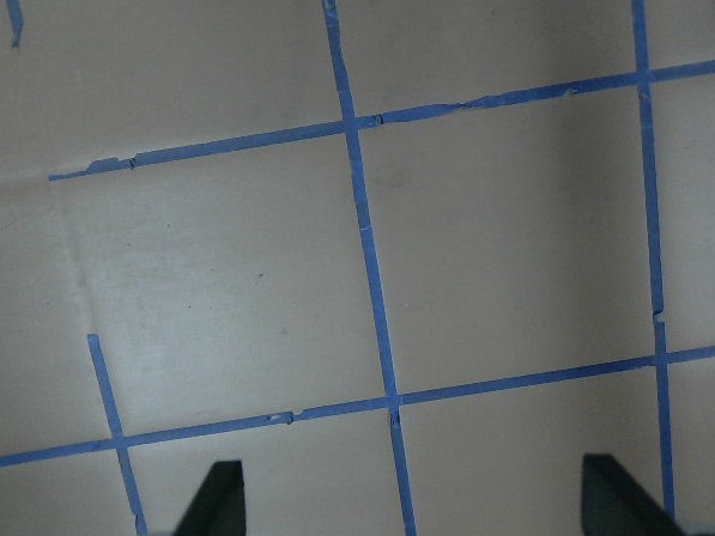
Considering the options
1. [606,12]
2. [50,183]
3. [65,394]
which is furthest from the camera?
[65,394]

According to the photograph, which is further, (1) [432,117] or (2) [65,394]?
(2) [65,394]

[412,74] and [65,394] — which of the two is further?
[65,394]

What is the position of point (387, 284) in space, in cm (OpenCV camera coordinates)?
(2.6, 1.4, 47.7)

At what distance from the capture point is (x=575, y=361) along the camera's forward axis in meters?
0.49

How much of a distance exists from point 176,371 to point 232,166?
7.33 inches

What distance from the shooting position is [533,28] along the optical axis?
43.8 cm

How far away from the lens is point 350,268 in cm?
47.4

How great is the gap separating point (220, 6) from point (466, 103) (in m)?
0.21

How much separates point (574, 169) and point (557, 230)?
0.170ft

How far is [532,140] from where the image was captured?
45.4 centimetres

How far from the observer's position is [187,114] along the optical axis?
45.2 cm

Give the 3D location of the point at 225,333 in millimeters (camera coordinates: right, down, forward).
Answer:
(-114, 57, 486)

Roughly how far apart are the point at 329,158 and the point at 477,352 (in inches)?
8.27

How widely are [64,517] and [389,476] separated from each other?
1.002 feet

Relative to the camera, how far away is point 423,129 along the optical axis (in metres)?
0.45

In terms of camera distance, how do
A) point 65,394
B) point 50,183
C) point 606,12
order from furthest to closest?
point 65,394 → point 50,183 → point 606,12

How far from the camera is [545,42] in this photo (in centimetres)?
44.0

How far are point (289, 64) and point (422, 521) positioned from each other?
16.60 inches

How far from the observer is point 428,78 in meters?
0.45

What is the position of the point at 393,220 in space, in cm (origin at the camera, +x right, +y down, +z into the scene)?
(3.0, -4.0, 46.7)

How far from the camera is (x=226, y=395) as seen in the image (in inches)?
19.54
